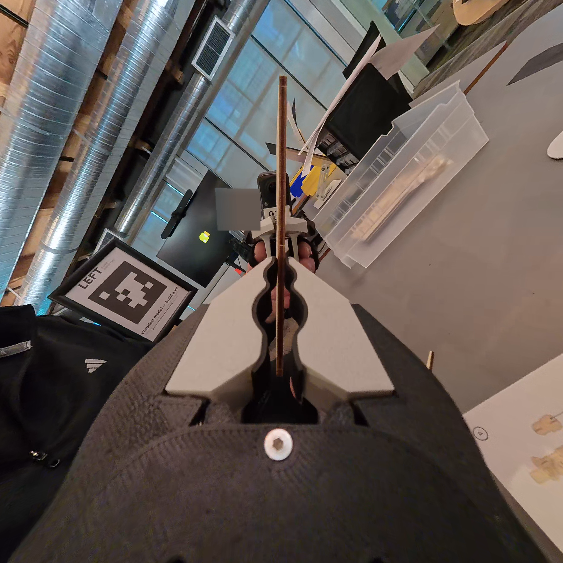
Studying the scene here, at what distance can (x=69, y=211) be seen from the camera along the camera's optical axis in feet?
9.86

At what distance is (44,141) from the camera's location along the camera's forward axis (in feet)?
7.13

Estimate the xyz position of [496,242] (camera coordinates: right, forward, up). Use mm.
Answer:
(228, 250, 41)

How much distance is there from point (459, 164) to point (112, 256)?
0.91 m

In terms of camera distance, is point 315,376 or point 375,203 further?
point 375,203

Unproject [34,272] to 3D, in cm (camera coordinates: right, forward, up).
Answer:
(-340.7, 325.3, 12.3)

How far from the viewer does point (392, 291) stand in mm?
342

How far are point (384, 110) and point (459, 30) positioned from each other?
5492 millimetres

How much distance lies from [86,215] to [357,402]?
4.24 m

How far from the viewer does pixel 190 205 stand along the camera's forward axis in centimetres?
369.5

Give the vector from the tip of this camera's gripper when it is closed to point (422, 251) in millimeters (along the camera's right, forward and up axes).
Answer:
(202, 187, 28)

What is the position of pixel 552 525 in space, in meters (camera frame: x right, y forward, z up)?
(0.122, 0.106, -0.110)

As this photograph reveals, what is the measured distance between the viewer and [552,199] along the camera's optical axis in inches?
8.97

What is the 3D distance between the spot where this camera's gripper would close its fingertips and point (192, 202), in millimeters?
3978

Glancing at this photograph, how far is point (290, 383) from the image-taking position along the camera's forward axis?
16.22 inches

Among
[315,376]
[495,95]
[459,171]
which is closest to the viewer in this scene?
[315,376]

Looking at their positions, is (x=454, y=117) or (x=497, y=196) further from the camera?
(x=454, y=117)

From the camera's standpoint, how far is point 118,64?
2483 millimetres

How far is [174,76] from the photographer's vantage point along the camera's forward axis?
3746mm

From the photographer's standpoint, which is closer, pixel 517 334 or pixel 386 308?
pixel 517 334

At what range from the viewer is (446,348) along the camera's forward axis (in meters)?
0.23

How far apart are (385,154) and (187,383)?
634 millimetres

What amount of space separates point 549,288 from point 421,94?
4.83 metres

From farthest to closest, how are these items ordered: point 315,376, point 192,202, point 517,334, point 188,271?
point 188,271
point 192,202
point 517,334
point 315,376

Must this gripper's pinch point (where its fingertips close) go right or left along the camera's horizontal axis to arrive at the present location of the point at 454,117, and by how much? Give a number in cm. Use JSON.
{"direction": "right", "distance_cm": 25.5}

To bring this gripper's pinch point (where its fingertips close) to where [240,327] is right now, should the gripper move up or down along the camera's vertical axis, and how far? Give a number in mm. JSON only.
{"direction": "down", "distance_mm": 31}

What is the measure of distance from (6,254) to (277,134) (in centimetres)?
390.4
